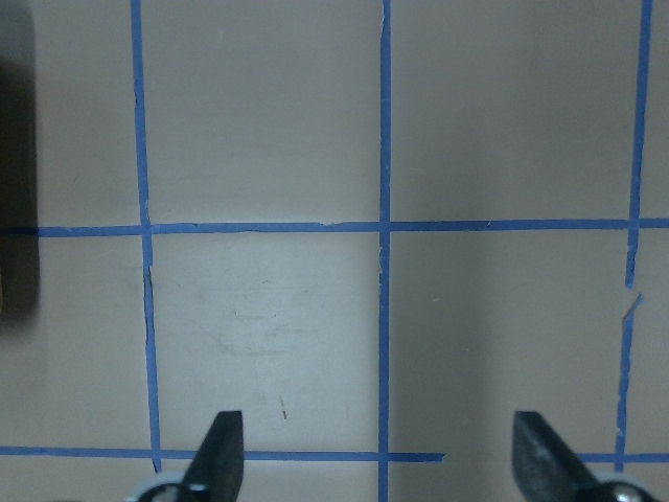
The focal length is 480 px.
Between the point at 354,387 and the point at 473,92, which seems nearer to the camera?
the point at 473,92

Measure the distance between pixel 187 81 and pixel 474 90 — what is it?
10.95 inches

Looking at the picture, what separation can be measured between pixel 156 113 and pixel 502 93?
0.337m

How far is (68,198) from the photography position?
0.490 m

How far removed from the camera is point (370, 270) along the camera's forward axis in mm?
484

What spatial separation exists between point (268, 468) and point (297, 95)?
38.3 centimetres

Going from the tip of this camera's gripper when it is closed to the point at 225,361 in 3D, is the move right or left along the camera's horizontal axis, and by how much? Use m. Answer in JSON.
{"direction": "left", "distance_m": 0.129}

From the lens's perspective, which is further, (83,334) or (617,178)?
(83,334)

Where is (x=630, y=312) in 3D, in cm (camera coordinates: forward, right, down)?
(47.6, 28.8, 6.1)

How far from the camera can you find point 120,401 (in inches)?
20.03

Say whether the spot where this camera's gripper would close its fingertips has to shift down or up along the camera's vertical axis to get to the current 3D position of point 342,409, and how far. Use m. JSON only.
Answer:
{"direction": "down", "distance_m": 0.106}

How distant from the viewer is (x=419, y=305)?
1.591ft

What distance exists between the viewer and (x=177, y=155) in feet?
1.579

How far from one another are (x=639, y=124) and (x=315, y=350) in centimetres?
38.3

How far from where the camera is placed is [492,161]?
46.8 cm

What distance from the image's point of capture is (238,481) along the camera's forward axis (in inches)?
5.58

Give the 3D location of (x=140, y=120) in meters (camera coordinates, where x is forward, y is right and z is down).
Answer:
(0.480, -0.197, -0.128)

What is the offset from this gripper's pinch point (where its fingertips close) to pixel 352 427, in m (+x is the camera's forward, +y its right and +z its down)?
(0.340, 0.002, 0.125)

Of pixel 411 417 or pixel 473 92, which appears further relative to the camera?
pixel 411 417

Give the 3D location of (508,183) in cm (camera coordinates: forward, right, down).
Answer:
(47.0, 16.4, -6.5)

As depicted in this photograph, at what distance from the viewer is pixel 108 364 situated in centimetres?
50.6

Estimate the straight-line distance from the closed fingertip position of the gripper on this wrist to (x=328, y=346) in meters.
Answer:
0.336

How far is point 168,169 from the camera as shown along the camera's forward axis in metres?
0.483

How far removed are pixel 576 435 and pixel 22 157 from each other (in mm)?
629

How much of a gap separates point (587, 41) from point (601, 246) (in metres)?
0.195
